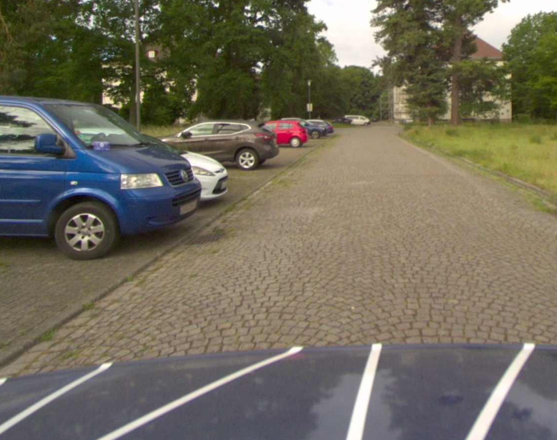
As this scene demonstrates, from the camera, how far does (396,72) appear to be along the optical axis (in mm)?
43241

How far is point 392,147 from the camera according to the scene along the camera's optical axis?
21.4 metres

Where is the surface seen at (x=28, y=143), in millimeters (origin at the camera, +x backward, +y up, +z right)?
(-6982, 1120, -3284)

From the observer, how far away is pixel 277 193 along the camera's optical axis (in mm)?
11099

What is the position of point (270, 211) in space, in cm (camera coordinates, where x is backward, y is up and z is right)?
(-898, 19, -6)

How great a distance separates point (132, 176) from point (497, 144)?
18.3m

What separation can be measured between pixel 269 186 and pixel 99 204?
22.0ft

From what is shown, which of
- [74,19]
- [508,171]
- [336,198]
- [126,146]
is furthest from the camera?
[74,19]

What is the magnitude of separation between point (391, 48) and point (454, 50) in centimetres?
752

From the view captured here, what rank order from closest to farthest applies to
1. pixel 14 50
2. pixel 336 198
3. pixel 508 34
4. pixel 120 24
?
pixel 336 198 → pixel 14 50 → pixel 120 24 → pixel 508 34

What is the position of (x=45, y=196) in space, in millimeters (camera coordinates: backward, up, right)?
(-5861, 338, -2512)

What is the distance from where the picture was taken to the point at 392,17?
41977 millimetres

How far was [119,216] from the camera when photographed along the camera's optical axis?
5.81 meters

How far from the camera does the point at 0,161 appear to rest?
21.4 ft

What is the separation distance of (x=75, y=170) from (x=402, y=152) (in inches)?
594

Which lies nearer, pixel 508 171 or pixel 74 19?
pixel 508 171

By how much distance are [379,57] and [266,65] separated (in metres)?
13.5

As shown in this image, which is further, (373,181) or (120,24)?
(120,24)

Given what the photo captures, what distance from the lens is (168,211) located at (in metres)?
6.17

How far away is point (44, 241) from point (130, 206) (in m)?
1.05

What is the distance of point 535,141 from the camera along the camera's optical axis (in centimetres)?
2082

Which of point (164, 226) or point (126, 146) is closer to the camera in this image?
point (164, 226)

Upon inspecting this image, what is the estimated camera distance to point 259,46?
49.2 m
